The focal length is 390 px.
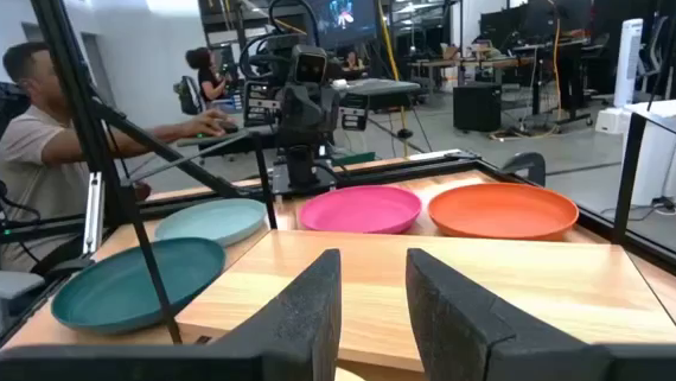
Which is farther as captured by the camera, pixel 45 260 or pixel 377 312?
pixel 45 260

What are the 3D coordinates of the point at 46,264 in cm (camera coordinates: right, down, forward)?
(-45.6, 11.5, 59.9)

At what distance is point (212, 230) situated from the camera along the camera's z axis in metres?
0.624

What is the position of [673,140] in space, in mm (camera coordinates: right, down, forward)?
(1851, -275, 2090)

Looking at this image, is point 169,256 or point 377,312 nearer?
point 377,312

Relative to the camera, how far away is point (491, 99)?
384.9 cm

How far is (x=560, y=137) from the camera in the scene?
11.710ft

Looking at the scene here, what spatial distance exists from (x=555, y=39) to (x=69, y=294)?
13.574 ft

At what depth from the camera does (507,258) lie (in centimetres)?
36.5

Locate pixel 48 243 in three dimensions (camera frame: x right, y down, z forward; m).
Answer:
(-0.520, 0.096, 0.687)

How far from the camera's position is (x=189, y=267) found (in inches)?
20.39

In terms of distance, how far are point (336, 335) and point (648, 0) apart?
4.839 m

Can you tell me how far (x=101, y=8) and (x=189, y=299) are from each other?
4.435 meters

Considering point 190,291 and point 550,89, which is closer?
point 190,291

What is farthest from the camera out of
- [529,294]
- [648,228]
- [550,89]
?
[550,89]

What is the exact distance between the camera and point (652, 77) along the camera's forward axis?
3654mm

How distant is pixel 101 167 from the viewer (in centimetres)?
68.7

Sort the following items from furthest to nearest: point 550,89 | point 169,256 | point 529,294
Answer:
point 550,89 > point 169,256 > point 529,294

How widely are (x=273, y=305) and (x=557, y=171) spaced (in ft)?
10.512

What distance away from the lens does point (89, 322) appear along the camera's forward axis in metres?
0.425

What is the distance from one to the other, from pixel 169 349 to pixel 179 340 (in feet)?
1.252

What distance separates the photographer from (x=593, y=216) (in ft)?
1.651

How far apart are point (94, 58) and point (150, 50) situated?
58.6 centimetres
